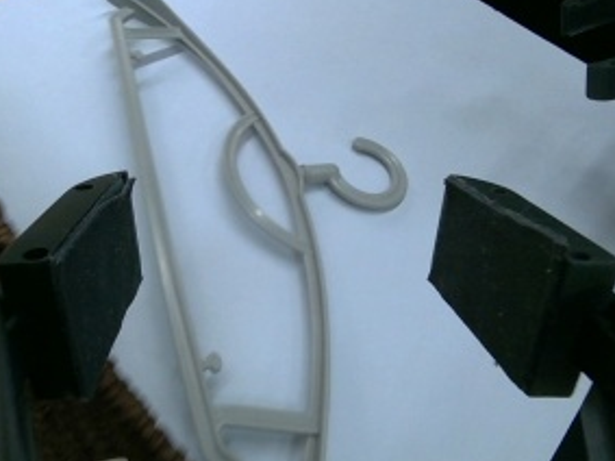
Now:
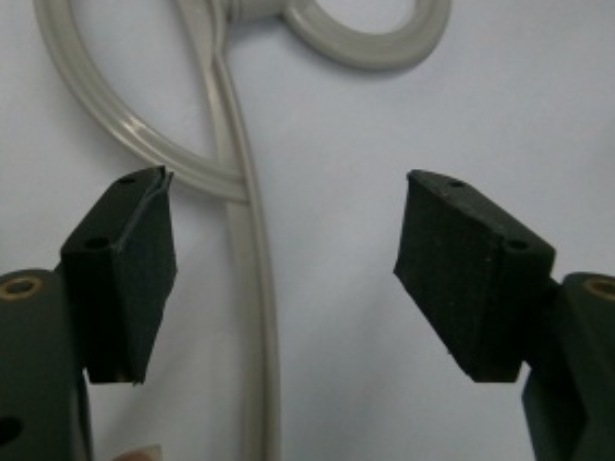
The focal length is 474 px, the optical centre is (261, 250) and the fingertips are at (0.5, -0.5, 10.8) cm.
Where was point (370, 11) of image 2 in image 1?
[369, 183]
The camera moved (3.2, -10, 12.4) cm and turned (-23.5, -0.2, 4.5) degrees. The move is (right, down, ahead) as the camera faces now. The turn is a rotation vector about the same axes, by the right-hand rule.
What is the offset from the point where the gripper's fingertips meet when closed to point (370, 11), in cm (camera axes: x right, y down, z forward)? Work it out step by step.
Match in image 1: (369, 183)
Lens distortion: small
With the camera's turn undone = (369, 183) rotated by (23.5, 0.2, -4.5) degrees = (374, -52)
Shift in y = -52 - 11 = -63 px
Pixels from centre = -52 - 250 = -302 px
Depth = (focal length * move down - pixels from centre * move ahead) / shift = (474 * (-10) - (-302) * 12.4) / (-63) = (-4740 - (-3744.8)) / (-63) = -995.2 / (-63) = 15.8 cm
Right of the camera = (x - centre x) * depth / focal length = (370 - 261) * 15.8 / 474 = 3.6 cm
Down from the camera = (y - centre y) * depth / focal length = (11 - 250) * 15.8 / 474 = -8.0 cm
From the fingertips = (right, down, depth) - fingertips = (3.6, -8.0, 15.8) - (0.5, -0.5, 10.8) = (3.1, -7.5, 5.0) cm
Between the fingers? no
